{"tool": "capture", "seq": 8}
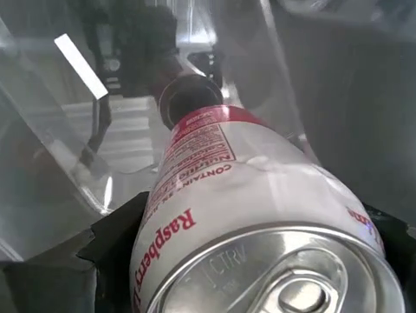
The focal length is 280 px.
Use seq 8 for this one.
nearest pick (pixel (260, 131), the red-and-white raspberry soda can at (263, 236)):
the red-and-white raspberry soda can at (263, 236)
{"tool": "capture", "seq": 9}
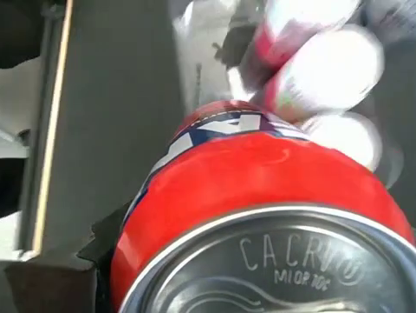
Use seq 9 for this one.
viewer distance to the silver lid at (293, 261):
0.055 m
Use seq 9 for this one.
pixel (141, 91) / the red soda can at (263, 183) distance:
0.299 m
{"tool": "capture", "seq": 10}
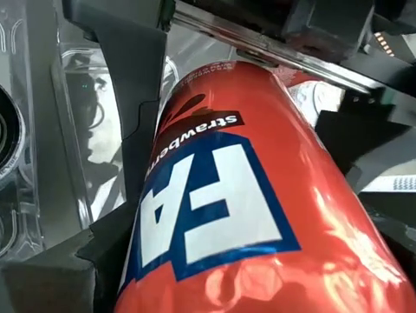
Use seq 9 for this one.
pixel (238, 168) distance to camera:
0.063 m
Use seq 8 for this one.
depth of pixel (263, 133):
0.101 m
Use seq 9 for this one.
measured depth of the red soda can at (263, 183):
0.059 m
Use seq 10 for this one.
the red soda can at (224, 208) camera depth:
0.056 m
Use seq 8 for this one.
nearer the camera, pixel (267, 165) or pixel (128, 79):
pixel (267, 165)
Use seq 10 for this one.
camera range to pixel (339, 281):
0.046 m
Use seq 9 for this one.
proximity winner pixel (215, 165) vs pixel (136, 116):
pixel (215, 165)
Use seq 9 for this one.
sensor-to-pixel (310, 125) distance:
0.224 m
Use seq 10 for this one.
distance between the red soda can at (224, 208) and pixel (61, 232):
0.267 m
